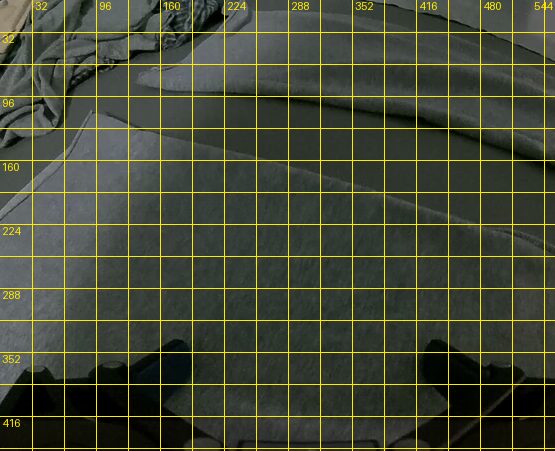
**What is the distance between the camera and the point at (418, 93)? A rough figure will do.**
approx. 0.30 m

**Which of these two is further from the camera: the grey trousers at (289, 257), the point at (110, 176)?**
the point at (110, 176)

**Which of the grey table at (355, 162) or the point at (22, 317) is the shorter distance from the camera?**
the point at (22, 317)

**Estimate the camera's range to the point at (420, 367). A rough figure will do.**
approx. 0.15 m

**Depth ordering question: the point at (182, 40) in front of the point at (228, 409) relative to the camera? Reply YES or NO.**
NO

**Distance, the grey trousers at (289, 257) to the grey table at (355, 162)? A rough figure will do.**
approx. 0.09 m

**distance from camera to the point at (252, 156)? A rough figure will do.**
approx. 0.25 m

